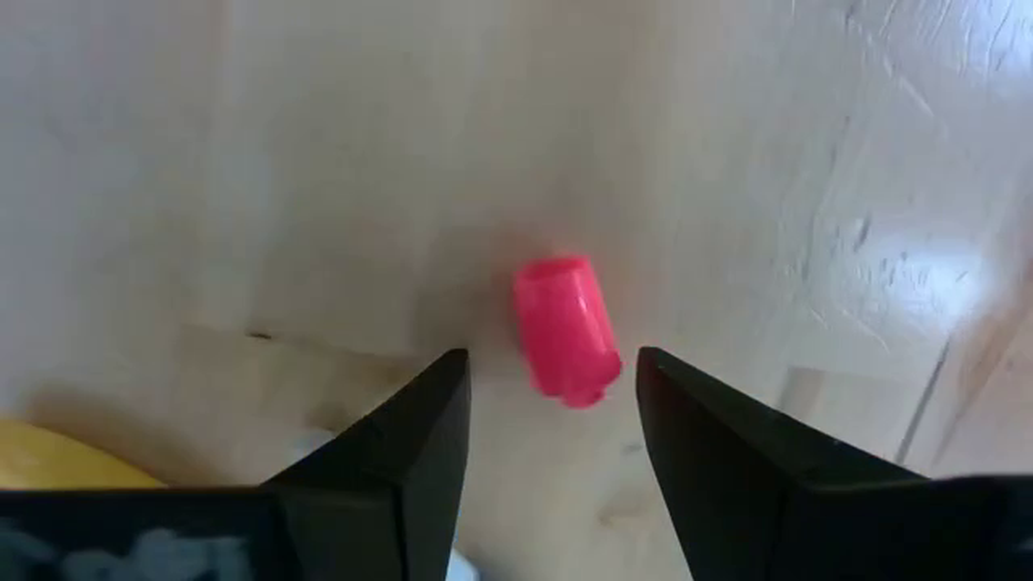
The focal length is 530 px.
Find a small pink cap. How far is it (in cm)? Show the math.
Position in the image: (567, 330)
Edges: (544, 259), (586, 408)
Size in the image = √((586 − 544)² + (408 − 259)²) = 155 px
Real size ≈ 3.2 cm
Depth = focal length × real size ÷ size in the image = 530 × 3.2 ÷ 155 = 10.9 cm
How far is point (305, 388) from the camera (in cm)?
10.5
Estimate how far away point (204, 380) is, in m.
0.101
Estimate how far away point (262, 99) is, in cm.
9.0
